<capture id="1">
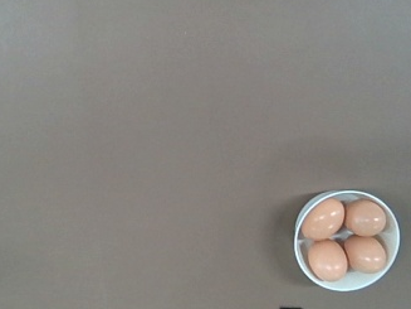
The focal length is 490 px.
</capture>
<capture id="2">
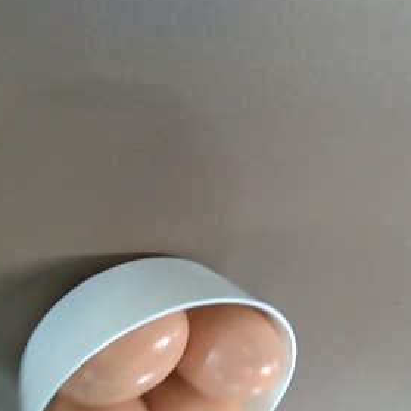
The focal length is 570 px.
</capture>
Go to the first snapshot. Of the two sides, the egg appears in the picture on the right.
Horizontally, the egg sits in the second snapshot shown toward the left.
